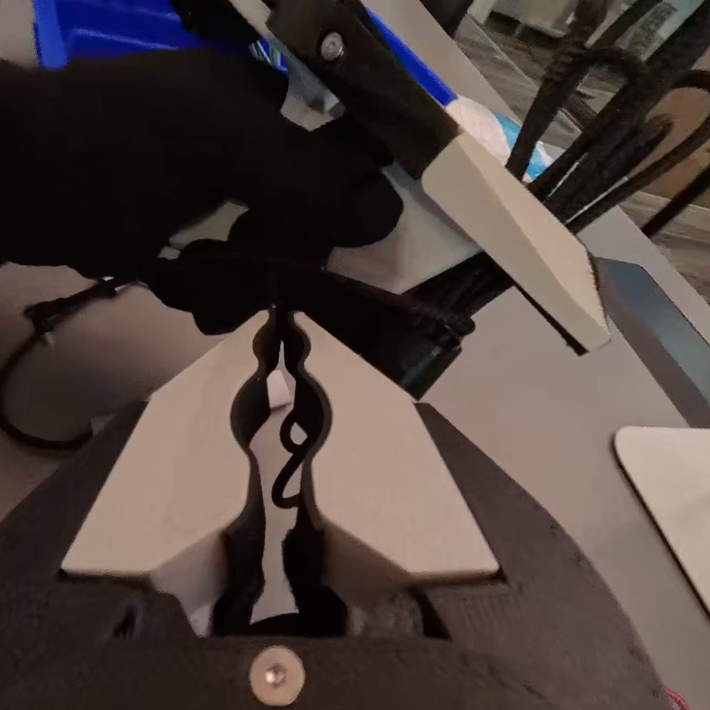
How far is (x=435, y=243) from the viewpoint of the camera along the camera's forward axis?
0.133 metres

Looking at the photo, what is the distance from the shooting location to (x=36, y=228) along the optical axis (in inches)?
6.09

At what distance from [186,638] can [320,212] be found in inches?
4.24

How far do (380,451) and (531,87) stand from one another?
4450 mm

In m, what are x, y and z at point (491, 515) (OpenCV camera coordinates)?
(0.020, 0.025, 0.076)

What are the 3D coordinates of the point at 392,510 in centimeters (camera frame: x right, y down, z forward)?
(0.5, 2.5, 7.4)

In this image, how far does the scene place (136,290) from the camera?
266 millimetres

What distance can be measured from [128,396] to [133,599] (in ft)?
0.616

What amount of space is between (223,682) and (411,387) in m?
0.103

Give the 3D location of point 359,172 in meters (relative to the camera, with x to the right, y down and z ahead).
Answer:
(0.000, -0.049, 0.126)

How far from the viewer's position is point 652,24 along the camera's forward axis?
140.29 inches

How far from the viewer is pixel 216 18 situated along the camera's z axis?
0.548 feet

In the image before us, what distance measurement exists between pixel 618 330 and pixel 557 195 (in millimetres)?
386

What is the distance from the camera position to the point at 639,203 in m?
2.984

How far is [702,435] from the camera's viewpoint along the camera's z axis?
1.328ft

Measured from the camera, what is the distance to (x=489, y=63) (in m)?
3.839

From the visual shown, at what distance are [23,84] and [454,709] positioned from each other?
0.202m

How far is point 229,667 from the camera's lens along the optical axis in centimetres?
4.8
